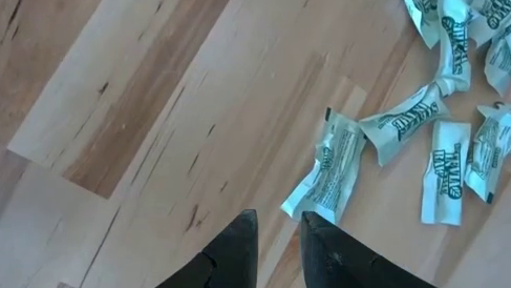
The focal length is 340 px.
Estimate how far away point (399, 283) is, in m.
0.06
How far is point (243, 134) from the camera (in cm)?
16.5
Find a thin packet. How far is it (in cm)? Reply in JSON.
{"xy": [444, 176], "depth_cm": 20.2}
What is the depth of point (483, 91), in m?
0.21
